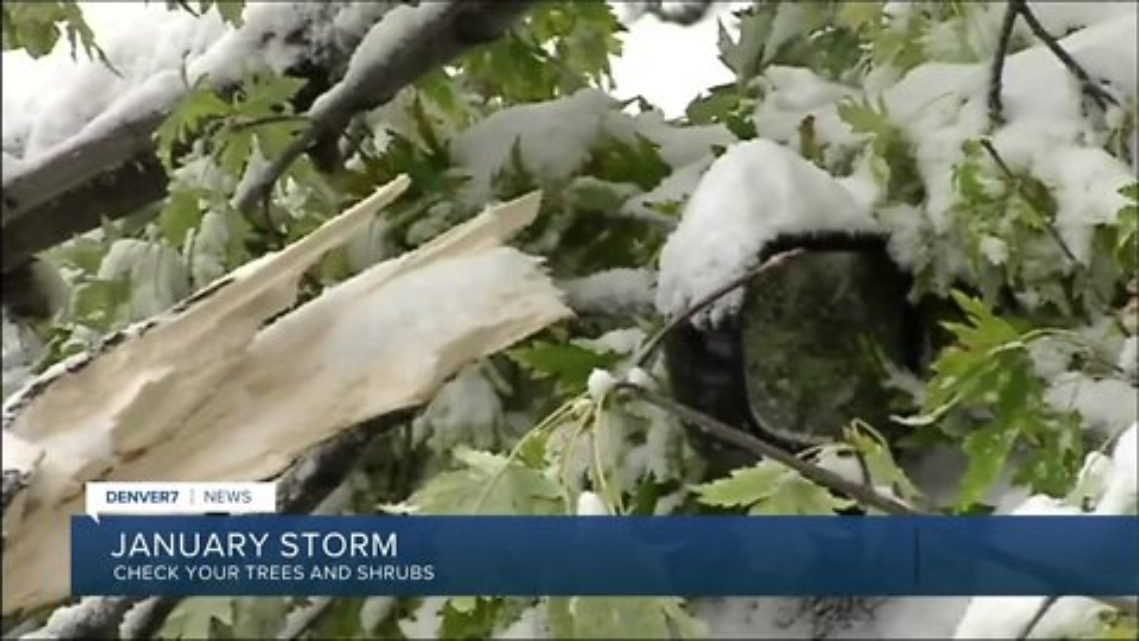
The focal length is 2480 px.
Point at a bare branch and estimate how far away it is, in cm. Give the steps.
Pixel: (708, 302)
Opposite edges: (634, 357), (800, 250)
Size in pixels = √((800 − 634)² + (357 − 250)²) = 197 px
Actual size ≈ 17.1 cm
Distance = focal length × actual size / size in pixels = 2480 × 17.1 / 197 = 215.3 cm
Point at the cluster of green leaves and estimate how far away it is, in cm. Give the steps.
Pixel: (1000, 407)
Opposite edges: (955, 293), (1038, 490)
Size in pixels = √((1038 − 955)² + (490 − 293)²) = 214 px
Actual size ≈ 18.9 cm
Distance = focal length × actual size / size in pixels = 2480 × 18.9 / 214 = 219.0 cm
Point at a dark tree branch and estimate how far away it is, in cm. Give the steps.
Pixel: (772, 452)
Opposite edges: (620, 383), (919, 513)
Size in pixels = √((919 − 620)² + (513 − 383)²) = 326 px
Actual size ≈ 26.5 cm
Distance = focal length × actual size / size in pixels = 2480 × 26.5 / 326 = 201.6 cm
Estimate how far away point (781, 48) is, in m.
2.628
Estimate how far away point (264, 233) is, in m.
2.358
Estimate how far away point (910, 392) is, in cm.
234.9
